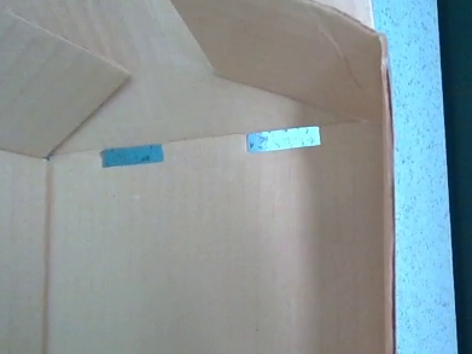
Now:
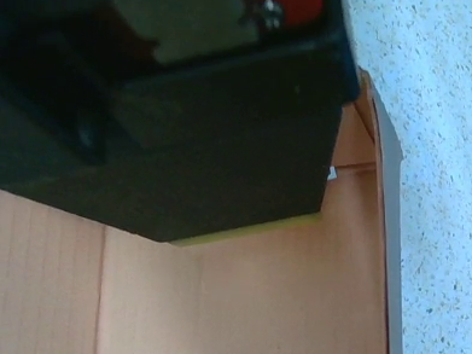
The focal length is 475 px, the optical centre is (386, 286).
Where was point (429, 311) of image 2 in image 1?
hidden
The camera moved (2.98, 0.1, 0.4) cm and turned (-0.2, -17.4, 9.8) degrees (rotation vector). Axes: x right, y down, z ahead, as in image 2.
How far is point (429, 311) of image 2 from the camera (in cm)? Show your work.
In image 1: hidden, so can't triangulate
Depth ~ 27.7 cm
